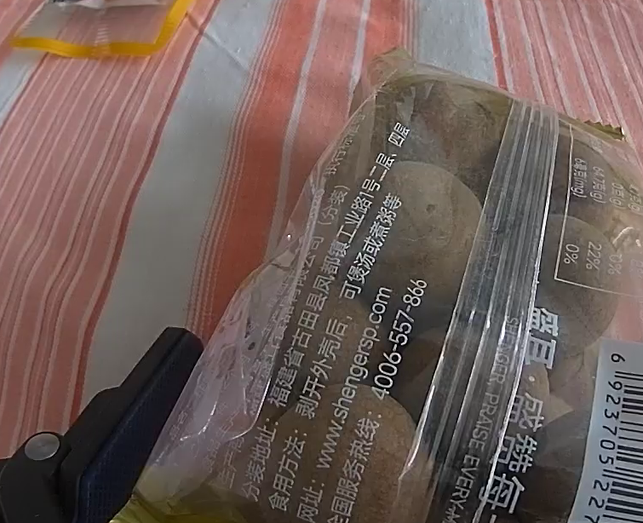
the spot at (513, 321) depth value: 73 millimetres
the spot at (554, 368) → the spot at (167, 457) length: 61 millimetres
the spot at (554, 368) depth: 68 millimetres
